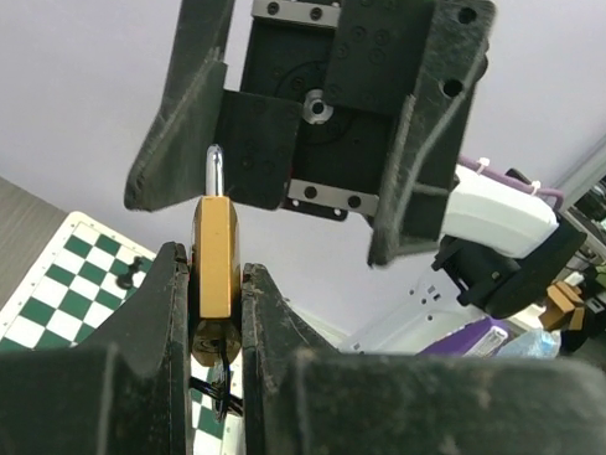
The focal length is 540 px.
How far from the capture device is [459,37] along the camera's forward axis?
0.684ft

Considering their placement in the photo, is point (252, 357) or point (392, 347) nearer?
point (252, 357)

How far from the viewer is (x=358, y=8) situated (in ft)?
0.751

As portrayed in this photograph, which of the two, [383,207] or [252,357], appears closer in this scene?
[252,357]

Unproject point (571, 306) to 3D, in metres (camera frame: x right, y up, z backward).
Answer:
(1.859, -0.549, -4.018)

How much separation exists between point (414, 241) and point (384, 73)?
0.238 feet

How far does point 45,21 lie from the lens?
2.303 ft

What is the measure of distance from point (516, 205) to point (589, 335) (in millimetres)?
4506

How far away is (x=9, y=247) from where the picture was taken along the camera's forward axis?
686 millimetres

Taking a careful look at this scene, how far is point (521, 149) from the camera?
0.836 m

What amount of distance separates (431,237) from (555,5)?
2.120 feet

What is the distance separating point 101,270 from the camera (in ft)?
2.502

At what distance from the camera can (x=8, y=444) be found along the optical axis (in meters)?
0.030

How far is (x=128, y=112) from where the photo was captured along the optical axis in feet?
2.552

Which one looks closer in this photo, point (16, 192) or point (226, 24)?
point (226, 24)

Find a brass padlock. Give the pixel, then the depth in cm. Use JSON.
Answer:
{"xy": [216, 264], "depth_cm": 12.1}

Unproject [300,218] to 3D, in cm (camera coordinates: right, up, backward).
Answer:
(-0.7, 1.5, -89.9)

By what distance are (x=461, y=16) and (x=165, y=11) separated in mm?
594
